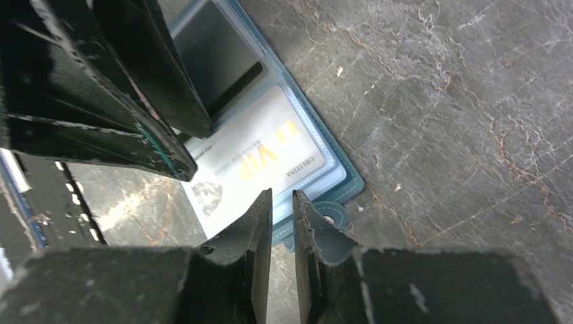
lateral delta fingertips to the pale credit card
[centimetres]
Left by 1.4 centimetres.

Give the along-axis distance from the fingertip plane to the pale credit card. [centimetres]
3.6 centimetres.

